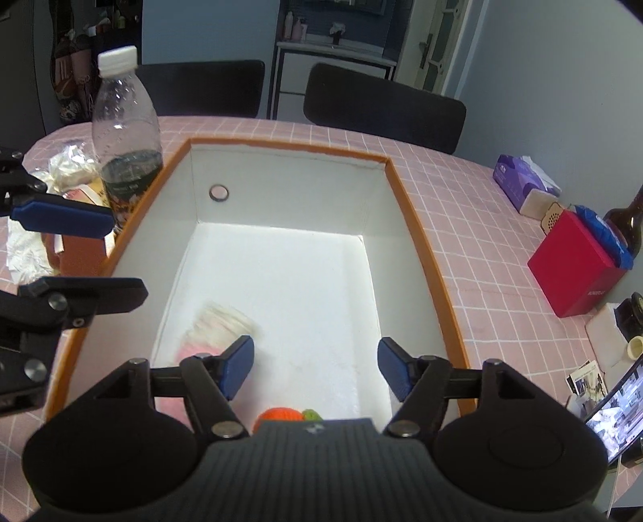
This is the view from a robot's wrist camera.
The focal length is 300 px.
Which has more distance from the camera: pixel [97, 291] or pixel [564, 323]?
The more distant is pixel [564, 323].

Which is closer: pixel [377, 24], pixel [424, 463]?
Pixel [424, 463] is in front.

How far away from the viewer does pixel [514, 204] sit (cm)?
Looks like 55.1 centimetres.

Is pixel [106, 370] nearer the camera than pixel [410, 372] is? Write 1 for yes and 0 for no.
0

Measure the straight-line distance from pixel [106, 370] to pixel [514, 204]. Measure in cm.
They're about 72.5 centimetres apart.

